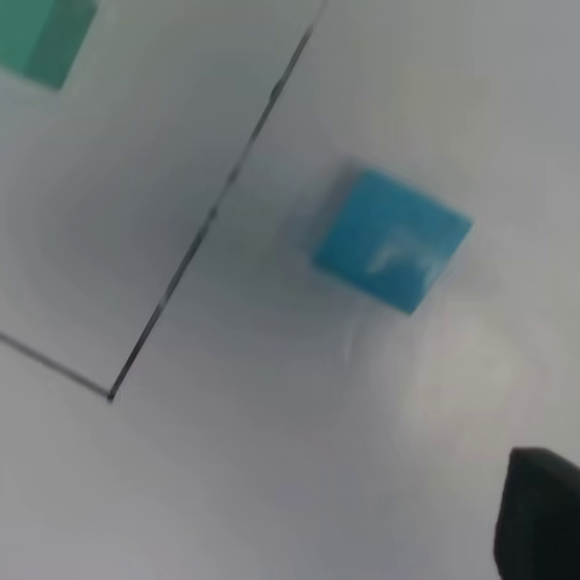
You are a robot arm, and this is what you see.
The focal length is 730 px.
Tell me the sideways offset of the blue block relative to the end effector.
Right 63 mm.
How far in front of the tool tip does the blue block sit along the gripper's pointing direction, ignoring sideways offset?
Approx. 138 mm.
